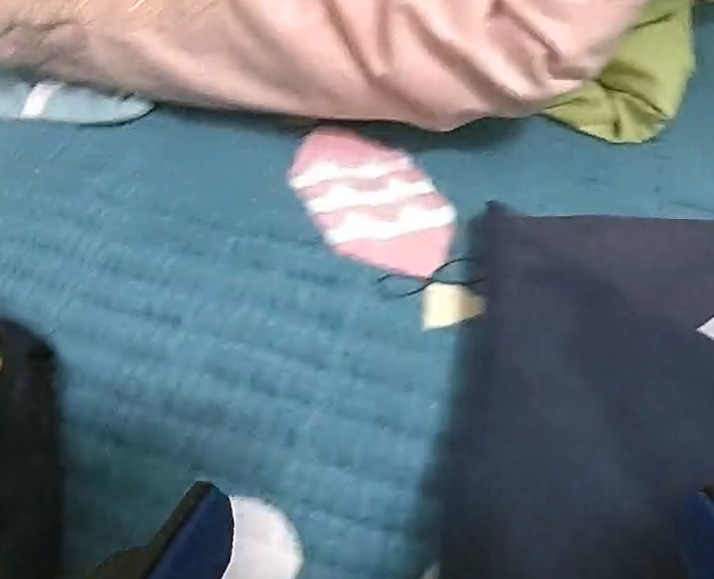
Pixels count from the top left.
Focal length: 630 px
the teal quilted bed seen at column 211, row 316 vs the spot at pixel column 614, row 198 closest - the teal quilted bed seen at column 211, row 316
front-most of the spot at pixel column 701, row 86, the spot at pixel column 428, row 101 - the spot at pixel column 428, row 101
distance from camera to the spot at pixel column 619, row 33 - 9.1 inches
